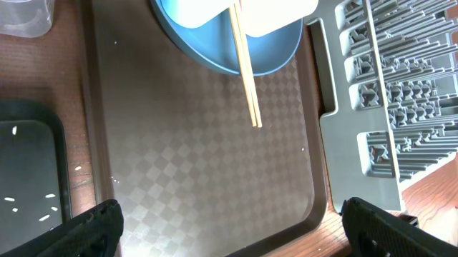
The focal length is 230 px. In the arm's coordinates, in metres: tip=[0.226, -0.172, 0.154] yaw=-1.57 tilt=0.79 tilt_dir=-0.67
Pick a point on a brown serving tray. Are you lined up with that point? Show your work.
Brown serving tray: pixel (213, 180)
Going straight down, the gripper lands at: (142, 180)
Gap right in the picture ≈ 0.079 m
Gap up in the picture ≈ -0.004 m
Picture right, in the arm's axes = (cos(yaw), sin(yaw)) = (cos(-1.57), sin(-1.57)) = (0.001, -1.000)
Picture up, in the arm's axes = (-sin(yaw), cos(yaw)) = (1.000, 0.001)
Move = gap right * picture right + gap up * picture up = 0.079 * (0.001, -1.000) + (-0.004) * (1.000, 0.001) = (-0.004, -0.079) m
Goal = tip + move = (0.226, -0.172) + (-0.004, -0.079) = (0.222, -0.251) m
Length of the move = sqrt((-0.004)^2 + (-0.079)^2) = 0.079 m
Lined up (within 0.02 m)? 0.079 >= 0.02, so no
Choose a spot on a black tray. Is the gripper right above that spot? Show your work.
Black tray: pixel (33, 168)
Going straight down, the gripper lands at: (142, 180)
Gap right in the picture ≈ -0.085 m
Gap up in the picture ≈ 0.011 m
Picture right, in the arm's axes = (cos(yaw), sin(yaw)) = (cos(-1.57), sin(-1.57)) = (0.001, -1.000)
Picture up, in the arm's axes = (-sin(yaw), cos(yaw)) = (1.000, 0.001)
Move = gap right * picture right + gap up * picture up = -0.085 * (0.001, -1.000) + 0.011 * (1.000, 0.001) = (0.011, 0.085) m
Goal = tip + move = (0.226, -0.172) + (0.011, 0.085) = (0.237, -0.087) m
Length of the move = sqrt(0.011^2 + 0.085^2) = 0.086 m
Lined up (within 0.02 m)? 0.086 >= 0.02, so no
